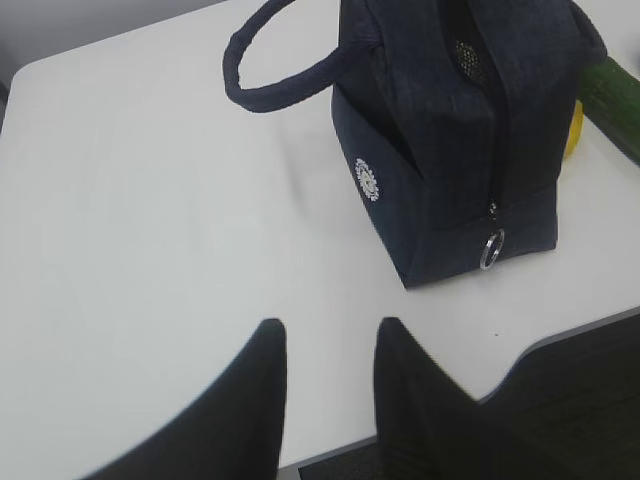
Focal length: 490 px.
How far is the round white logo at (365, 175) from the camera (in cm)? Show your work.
Physical size ≈ 3.4 cm
Endpoints: (359, 159), (375, 200)
Size in the image = √((375 − 359)² + (200 − 159)²) = 44 px
Distance from the camera = focal length × physical size ÷ size in the image = 490 × 3.4 ÷ 44 = 37.9 cm
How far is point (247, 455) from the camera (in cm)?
6.9
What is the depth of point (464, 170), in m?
0.288
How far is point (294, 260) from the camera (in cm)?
42.6
